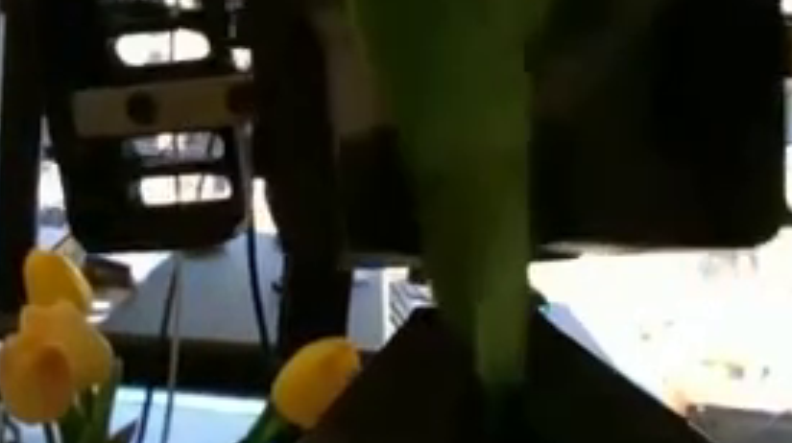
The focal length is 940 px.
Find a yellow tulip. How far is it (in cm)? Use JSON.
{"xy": [312, 378], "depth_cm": 42.7}
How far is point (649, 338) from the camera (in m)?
3.52
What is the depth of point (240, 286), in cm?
118.2
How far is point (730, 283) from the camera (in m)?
3.49
